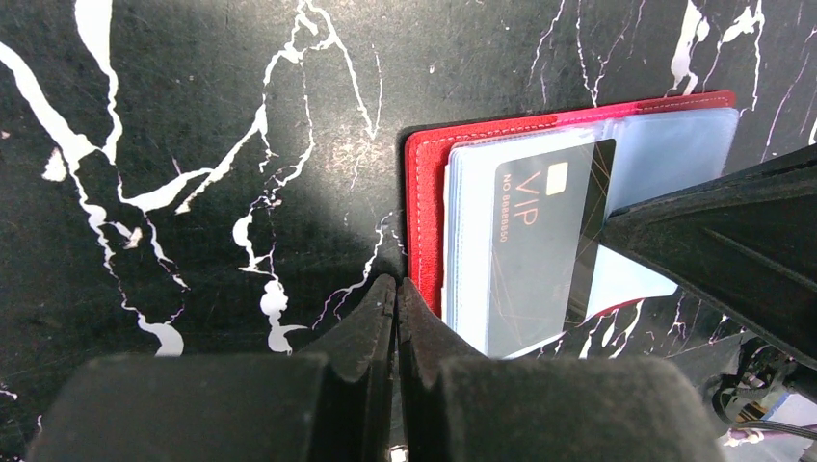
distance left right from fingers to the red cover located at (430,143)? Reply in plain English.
1.2 cm right, more or less.
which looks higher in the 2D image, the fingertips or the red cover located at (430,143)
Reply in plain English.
The red cover located at (430,143) is higher in the 2D image.
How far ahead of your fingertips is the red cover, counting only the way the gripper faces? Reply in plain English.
Roughly 2.3 cm.
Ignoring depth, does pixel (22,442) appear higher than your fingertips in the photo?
No.
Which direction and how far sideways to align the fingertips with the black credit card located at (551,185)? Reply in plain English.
Something like 5.5 cm right.
